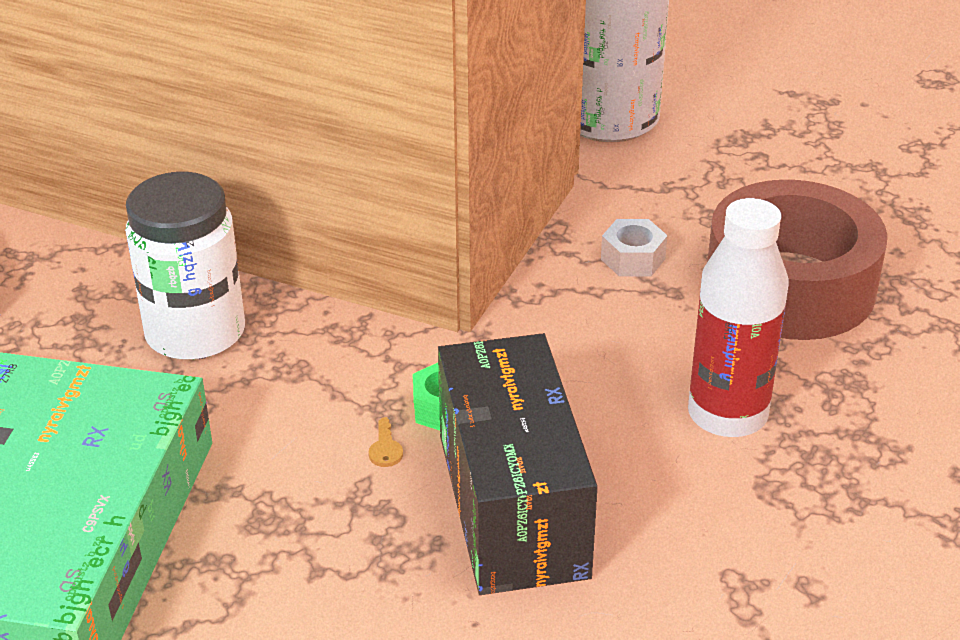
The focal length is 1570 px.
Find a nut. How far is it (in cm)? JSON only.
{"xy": [633, 247], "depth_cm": 105.7}
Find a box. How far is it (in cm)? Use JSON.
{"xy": [516, 464], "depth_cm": 82.1}
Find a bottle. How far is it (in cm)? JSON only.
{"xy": [739, 323], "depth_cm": 88.8}
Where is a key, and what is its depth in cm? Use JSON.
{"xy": [385, 447], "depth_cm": 93.2}
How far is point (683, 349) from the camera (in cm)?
100.6
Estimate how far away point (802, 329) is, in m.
1.007
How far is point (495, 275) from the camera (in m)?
1.037
